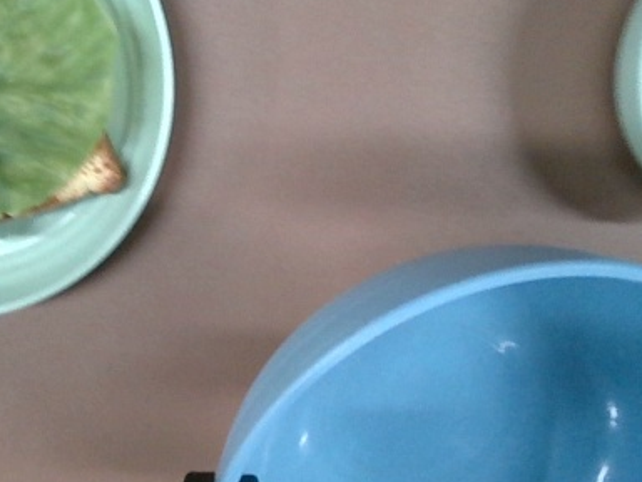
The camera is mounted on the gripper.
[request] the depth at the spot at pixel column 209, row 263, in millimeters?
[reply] 301 millimeters
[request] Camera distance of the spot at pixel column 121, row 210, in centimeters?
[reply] 27.4 centimeters
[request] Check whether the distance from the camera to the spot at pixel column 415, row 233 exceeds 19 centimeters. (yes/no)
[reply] yes
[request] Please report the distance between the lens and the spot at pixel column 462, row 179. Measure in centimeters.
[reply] 30.9 centimeters
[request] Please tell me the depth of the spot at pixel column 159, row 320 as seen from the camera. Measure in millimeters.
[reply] 303 millimeters
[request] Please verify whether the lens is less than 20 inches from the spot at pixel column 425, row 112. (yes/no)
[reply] yes
